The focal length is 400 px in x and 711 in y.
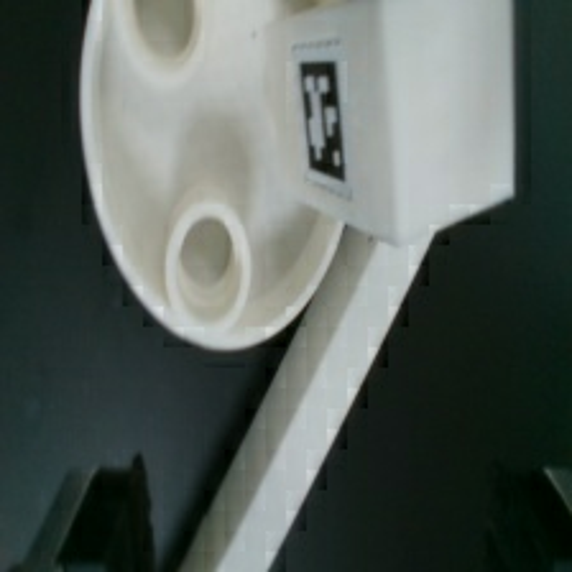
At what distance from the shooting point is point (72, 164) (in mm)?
165

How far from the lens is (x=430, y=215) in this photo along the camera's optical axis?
0.105 meters

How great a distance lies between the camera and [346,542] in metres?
0.235

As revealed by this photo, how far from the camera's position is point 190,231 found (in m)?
0.172

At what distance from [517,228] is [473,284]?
0.099 ft

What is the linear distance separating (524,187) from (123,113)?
204 mm

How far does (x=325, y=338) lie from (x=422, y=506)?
11.0cm

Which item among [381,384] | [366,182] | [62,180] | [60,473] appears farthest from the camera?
[381,384]

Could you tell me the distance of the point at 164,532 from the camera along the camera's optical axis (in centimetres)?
20.5

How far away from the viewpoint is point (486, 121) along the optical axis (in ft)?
0.347

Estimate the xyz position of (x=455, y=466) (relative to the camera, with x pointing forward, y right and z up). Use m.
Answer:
(0.244, 0.100, -0.063)

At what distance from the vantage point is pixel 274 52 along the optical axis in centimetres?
14.7

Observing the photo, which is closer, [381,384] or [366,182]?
[366,182]

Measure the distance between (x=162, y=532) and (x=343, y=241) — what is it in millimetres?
122

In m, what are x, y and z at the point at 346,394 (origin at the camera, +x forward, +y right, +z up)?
(0.181, 0.025, -0.029)

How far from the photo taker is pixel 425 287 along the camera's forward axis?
0.217 meters

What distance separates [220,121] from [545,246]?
0.188m

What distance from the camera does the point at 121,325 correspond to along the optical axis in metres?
0.181

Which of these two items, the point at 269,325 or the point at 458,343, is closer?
the point at 269,325

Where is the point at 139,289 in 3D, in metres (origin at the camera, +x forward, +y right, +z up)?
(0.152, -0.057, -0.002)

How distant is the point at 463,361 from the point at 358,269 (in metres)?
0.094

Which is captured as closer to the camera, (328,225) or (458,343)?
(328,225)

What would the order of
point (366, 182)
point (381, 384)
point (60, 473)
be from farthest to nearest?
point (381, 384) → point (60, 473) → point (366, 182)
